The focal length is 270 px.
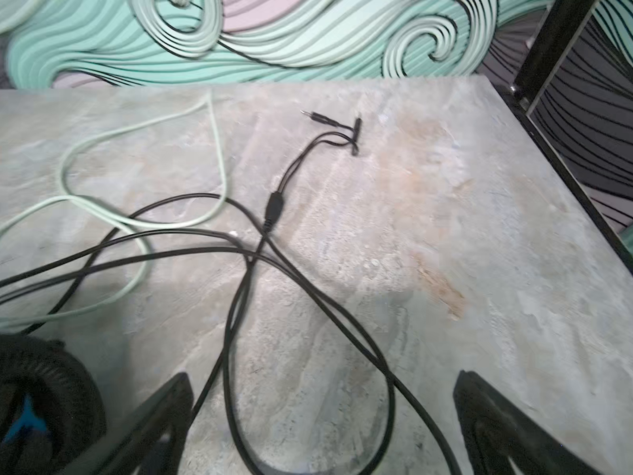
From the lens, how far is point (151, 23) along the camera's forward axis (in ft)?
1.150

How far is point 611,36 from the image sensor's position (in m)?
0.274

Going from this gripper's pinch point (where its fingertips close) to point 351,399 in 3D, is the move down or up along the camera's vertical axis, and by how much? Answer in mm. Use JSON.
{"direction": "down", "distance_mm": 43}

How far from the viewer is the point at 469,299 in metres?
0.195

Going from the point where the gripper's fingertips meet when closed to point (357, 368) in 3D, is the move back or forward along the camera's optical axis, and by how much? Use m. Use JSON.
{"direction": "forward", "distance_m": 0.078}

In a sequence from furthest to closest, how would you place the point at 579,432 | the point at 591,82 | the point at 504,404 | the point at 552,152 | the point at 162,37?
the point at 162,37
the point at 552,152
the point at 591,82
the point at 579,432
the point at 504,404

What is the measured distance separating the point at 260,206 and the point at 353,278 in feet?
0.355

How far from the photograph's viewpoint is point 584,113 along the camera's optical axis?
30.7 cm

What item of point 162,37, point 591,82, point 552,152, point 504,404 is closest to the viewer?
point 504,404

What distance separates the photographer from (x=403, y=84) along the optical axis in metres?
0.361

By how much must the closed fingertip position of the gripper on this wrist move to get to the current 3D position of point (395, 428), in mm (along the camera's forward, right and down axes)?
(60, 45, 54)

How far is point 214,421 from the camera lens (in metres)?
0.161

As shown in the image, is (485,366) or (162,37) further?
(162,37)

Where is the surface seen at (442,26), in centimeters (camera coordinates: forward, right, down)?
(34.2, 16.6, -25.9)

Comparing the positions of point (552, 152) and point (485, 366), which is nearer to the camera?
point (485, 366)

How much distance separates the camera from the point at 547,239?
8.67 inches

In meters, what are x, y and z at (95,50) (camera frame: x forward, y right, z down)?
(0.375, -0.306, -0.243)

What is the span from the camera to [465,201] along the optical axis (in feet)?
0.807

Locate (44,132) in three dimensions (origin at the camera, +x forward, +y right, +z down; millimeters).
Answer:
(328, -327, -119)

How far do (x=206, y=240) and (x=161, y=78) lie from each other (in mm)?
300

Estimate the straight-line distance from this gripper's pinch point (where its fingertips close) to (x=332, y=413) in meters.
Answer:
0.082

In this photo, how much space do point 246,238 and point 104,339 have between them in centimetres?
11.7

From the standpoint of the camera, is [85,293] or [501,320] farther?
[85,293]

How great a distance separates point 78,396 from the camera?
145mm

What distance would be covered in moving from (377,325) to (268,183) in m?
0.162

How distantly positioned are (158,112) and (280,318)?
308 mm

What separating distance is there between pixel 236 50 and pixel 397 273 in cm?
36.1
